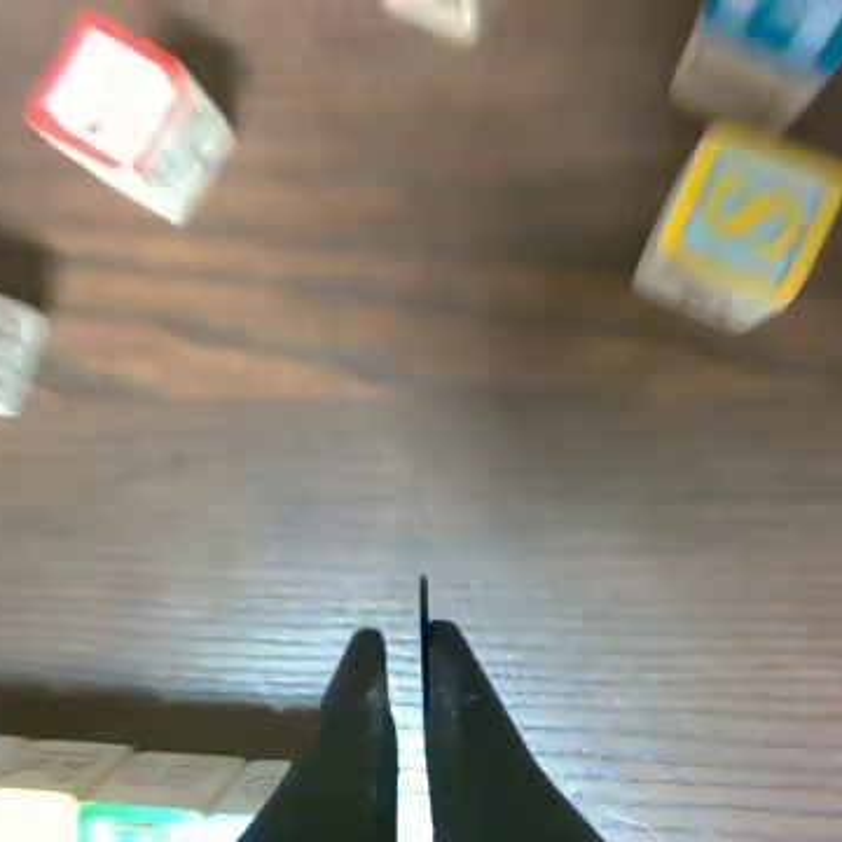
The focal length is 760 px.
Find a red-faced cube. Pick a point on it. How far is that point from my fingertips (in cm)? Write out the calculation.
Where the fingertips would meet: pixel (385, 696), depth ≈ 9.5 cm
Red-faced cube: pixel (122, 108), depth ≈ 17.8 cm
Forward = object depth − fingertip depth = 17.8 − 9.5 = 8.3 cm
Right of the fingertips ≈ -6.2 cm
Down from the fingertips ≈ -10.8 cm
Distance = √(forward² + right² + down²) = √(8.3² + (-6.2)² + (-10.8)²) = 15.0 cm
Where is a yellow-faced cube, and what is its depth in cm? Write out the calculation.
Pixel: (761, 188)
Edge pixels: (702, 319), (783, 140)
Size in pixels = √((783 − 702)² + (319 − 140)²) = 196 px
True size ≈ 4.2 cm
Distance = focal length × true size / size in pixels = 760 × 4.2 / 196 = 16.3 cm
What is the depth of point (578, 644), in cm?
18.5
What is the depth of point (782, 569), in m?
0.18
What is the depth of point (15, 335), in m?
0.20
